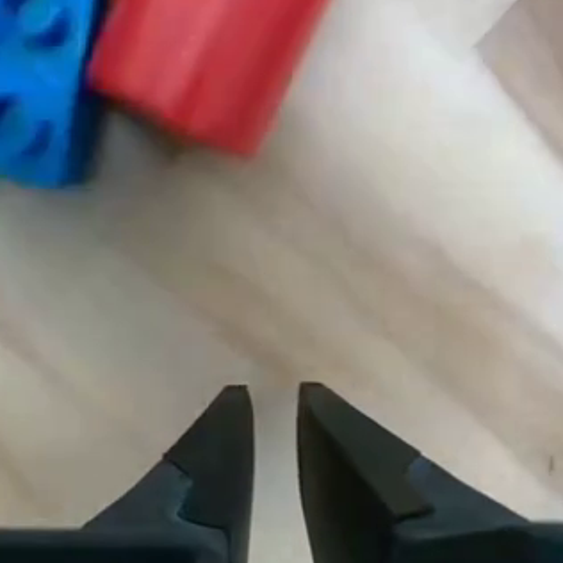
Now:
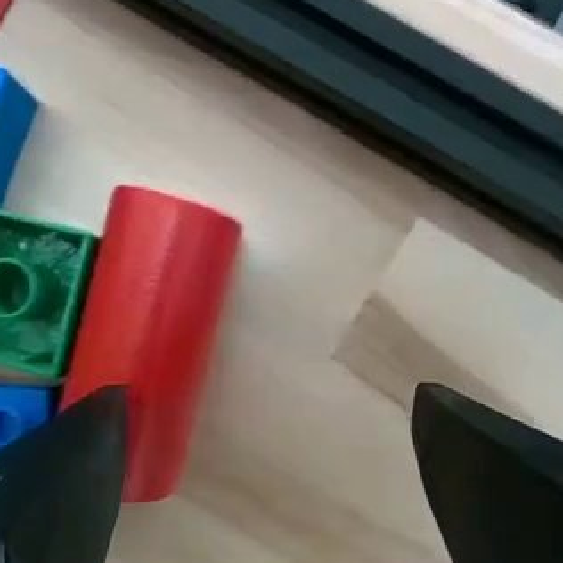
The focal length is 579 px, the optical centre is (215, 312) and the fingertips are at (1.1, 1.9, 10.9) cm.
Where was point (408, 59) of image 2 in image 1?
out of view
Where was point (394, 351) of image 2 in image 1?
[555, 56]
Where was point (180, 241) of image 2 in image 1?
out of view
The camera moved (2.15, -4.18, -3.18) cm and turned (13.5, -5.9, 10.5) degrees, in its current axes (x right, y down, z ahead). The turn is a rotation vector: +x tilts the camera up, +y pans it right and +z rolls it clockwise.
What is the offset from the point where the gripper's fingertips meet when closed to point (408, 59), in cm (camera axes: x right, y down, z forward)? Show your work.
Same point in image 1: out of view, so can't triangulate
Depth by eye ≈ 11.8 cm
Right of the camera = (x − centre x) × depth ÷ focal length = (408 − 215) × 11.8 ÷ 579 = 3.9 cm
Down from the camera = (y − centre y) × depth ÷ focal length = (59 − 312) × 11.8 ÷ 579 = -5.2 cm
From the fingertips = (right, down, depth) − fingertips = (3.9, -5.2, 11.8) − (1.1, 1.9, 10.9) = (2.8, -7.1, 0.9) cm
Between the fingers? no
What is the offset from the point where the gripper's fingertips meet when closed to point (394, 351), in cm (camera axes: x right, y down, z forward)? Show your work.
Same point in image 1: (555, 56)
Lens distortion: small
Without the rotation = (555, 56) rotated by (-13.5, 5.9, -10.5) degrees = (566, 135)
Parallax in y = 135 − 351 = -216 px
Pixels from centre = 135 − 312 = -177 px
Depth = (focal length × move down − pixels from centre × move ahead) ÷ parallax = (579 × (-4.18) − (-177) × (-3.18)) ÷ (-216) = (-2420.22 − 562.86) ÷ (-216) = -2983.08 ÷ (-216) = 13.8 cm
Right of the camera = (x − centre x) × depth ÷ focal length = (394 − 215) × 13.8 ÷ 579 = 4.3 cm
Down from the camera = (y − centre y) × depth ÷ focal length = (351 − 312) × 13.8 ÷ 579 = 0.9 cm
From the fingertips = (right, down, depth) − fingertips = (4.3, 0.9, 13.8) − (1.1, 1.9, 10.9) = (3.2, -1.0, 2.9) cm
Between the fingers? no
